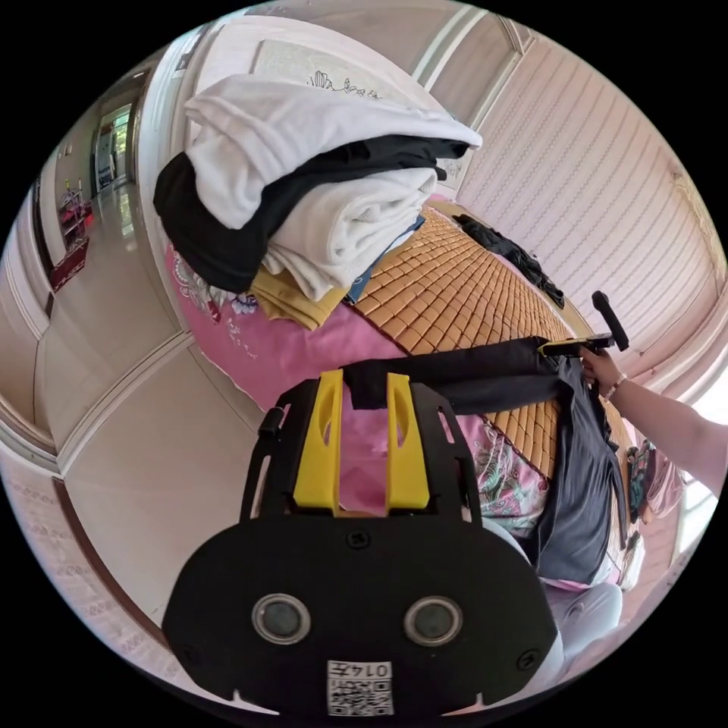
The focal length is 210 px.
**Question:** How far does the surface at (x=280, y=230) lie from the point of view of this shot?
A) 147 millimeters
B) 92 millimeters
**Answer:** A

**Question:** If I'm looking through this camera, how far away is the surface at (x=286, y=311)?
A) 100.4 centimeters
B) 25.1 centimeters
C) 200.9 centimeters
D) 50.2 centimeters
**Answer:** B

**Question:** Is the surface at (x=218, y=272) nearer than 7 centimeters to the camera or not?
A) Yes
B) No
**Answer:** B

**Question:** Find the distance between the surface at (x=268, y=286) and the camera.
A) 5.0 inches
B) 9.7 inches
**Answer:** B

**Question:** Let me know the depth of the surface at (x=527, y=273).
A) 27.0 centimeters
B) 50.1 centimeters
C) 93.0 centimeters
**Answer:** C

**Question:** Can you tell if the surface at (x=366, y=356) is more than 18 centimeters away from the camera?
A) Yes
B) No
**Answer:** A

